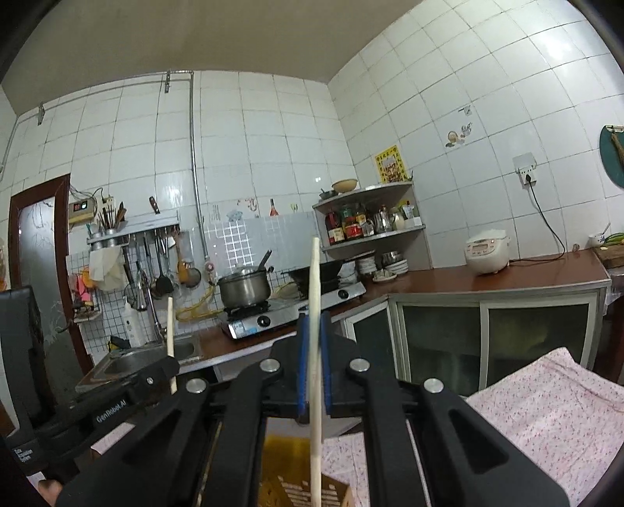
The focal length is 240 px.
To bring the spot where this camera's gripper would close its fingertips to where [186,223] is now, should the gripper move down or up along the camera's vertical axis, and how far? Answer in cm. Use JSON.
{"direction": "up", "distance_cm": 23.1}

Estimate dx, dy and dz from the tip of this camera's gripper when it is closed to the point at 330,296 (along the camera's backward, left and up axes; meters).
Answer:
(-0.994, -0.084, -0.152)

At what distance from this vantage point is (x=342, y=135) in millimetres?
2000

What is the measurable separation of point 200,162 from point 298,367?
1.591m

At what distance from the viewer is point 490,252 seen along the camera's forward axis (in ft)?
2.865

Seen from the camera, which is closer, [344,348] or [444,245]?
[344,348]

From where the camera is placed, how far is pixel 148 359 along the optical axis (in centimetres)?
78.7

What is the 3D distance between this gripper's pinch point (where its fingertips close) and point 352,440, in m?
0.291

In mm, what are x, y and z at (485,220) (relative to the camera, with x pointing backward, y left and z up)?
(-1146, -1025, 214)

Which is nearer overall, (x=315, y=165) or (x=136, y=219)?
(x=136, y=219)

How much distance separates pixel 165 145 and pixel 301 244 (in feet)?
3.832

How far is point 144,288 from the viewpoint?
937 mm

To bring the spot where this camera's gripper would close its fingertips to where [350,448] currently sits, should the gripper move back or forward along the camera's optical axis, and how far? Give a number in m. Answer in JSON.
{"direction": "forward", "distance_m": 0.134}

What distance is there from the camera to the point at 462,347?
2.941ft

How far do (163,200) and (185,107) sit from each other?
74.1cm

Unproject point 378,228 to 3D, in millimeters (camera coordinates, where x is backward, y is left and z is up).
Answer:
(-1562, -436, 183)

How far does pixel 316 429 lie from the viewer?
3.46 inches

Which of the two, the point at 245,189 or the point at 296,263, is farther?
the point at 296,263

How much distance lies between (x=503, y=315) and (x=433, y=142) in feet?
3.831

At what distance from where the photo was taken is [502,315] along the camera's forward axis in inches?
27.30

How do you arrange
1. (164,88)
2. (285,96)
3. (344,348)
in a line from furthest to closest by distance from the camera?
(285,96) > (164,88) > (344,348)

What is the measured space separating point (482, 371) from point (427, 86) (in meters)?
1.716

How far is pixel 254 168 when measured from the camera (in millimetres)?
1537

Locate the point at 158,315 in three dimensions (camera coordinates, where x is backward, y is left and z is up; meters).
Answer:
(-1.056, 0.820, -0.315)

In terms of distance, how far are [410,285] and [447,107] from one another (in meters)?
1.170

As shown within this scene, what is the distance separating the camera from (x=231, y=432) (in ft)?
0.150

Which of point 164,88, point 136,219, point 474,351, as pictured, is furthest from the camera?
point 164,88
